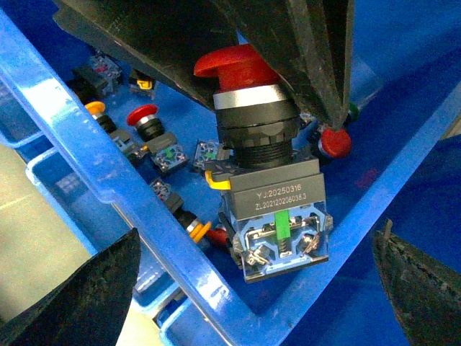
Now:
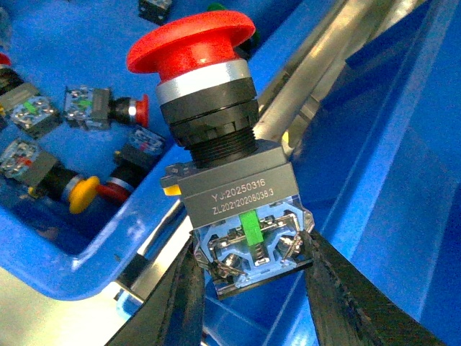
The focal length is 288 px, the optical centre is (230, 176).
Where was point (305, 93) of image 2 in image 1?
hidden
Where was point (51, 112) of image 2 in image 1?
[183, 159]
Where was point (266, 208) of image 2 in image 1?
moved
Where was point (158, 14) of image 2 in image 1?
hidden
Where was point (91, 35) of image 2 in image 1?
hidden
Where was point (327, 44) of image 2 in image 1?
hidden
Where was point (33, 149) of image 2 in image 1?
[166, 189]
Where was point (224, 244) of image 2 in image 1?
moved
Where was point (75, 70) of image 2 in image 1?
[201, 123]
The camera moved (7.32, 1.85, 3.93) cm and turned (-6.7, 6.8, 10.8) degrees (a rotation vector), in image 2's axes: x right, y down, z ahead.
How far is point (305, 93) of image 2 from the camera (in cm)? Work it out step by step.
Same point in image 1: hidden, so can't triangulate
Depth ≈ 38.4 cm
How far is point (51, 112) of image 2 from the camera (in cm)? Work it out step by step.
Same point in image 1: (183, 159)
Lens distortion: small
Without the rotation = (183, 159) rotated by (6.7, -6.8, -10.8) degrees = (141, 137)
Disparity in x = 141 − 51 = 90 px
Pixels from centre = 141 − 230 = -89 px
Depth = (focal length × move right − pixels from centre × move ahead) / disparity = (288 × 7.32 − (-89) × 3.93) / 90 = (2108.16 − (-349.77)) / 90 = 2457.93 / 90 = 27.3 cm
